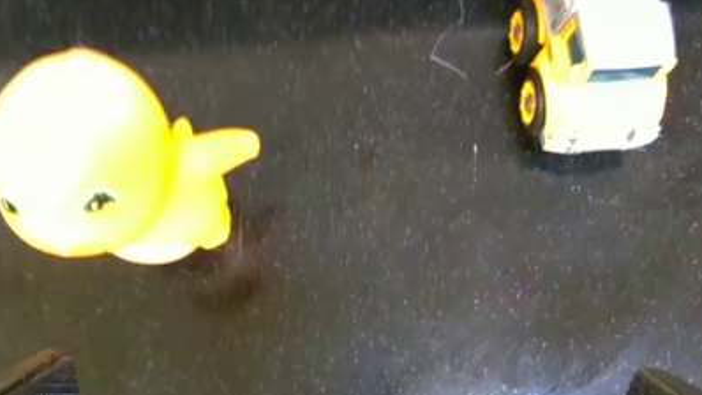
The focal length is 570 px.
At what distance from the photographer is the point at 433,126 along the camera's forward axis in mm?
319

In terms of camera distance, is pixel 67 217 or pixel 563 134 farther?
pixel 563 134

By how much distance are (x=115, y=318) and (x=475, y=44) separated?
0.817 feet

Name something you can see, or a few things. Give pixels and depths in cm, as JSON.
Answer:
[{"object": "orange duck", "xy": [106, 156], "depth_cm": 18.0}]

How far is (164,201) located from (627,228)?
0.231 meters

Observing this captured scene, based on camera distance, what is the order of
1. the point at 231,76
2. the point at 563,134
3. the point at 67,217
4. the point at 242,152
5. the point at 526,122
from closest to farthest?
the point at 67,217 < the point at 242,152 < the point at 563,134 < the point at 526,122 < the point at 231,76

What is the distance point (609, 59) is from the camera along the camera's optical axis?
0.843 feet

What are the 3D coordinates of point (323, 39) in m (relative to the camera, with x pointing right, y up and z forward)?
(-0.016, 0.092, 0.337)

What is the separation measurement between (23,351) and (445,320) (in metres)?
0.218

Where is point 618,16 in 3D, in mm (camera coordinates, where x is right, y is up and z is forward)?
(117, 79, 260)

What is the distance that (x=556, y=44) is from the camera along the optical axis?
10.99 inches

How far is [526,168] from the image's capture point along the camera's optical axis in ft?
1.020

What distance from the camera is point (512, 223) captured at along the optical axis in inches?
11.89

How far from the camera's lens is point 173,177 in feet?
0.699

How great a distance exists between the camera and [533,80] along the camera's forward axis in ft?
0.965

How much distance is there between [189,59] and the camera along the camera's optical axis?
1.099 ft

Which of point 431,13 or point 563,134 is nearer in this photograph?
point 563,134

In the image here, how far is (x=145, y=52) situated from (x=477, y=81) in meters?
0.194
